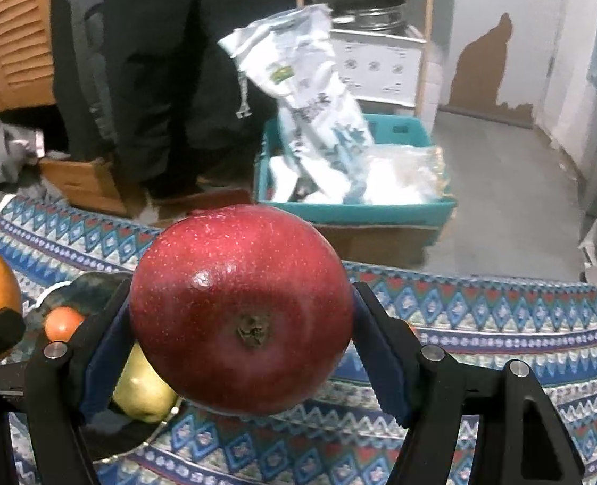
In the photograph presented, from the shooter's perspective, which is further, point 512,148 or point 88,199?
point 512,148

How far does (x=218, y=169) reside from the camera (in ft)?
2.985

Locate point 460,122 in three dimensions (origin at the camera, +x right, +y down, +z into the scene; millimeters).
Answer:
(826, -554, 1411)

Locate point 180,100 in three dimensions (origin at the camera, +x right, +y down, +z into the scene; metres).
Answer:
(-0.227, -0.279, 0.571)

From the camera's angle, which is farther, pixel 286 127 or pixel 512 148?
pixel 512 148

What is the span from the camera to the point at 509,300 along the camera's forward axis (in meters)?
0.376

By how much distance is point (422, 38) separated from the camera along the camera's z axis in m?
0.574

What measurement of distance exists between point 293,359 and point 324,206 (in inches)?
17.44

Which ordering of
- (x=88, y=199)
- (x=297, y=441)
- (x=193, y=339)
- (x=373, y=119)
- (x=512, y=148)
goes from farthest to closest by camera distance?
(x=512, y=148) > (x=88, y=199) > (x=373, y=119) > (x=297, y=441) > (x=193, y=339)

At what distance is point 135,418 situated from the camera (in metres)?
0.256

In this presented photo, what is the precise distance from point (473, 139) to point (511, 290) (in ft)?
3.924

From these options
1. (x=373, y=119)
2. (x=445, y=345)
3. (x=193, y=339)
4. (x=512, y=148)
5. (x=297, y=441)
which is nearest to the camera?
(x=193, y=339)

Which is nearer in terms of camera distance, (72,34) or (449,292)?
(449,292)

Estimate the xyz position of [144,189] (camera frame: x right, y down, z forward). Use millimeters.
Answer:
(-476, -160, 933)

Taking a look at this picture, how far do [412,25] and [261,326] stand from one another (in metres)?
0.863

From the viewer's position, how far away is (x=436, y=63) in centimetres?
89.6

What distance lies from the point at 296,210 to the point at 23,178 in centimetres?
86.9

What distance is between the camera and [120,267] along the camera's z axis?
41.4 centimetres

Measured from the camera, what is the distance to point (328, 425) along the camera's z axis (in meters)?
0.301

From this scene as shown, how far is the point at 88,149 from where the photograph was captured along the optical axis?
0.600m

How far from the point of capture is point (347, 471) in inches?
10.70

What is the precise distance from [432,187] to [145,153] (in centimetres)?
53.4

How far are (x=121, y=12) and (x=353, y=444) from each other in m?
0.680
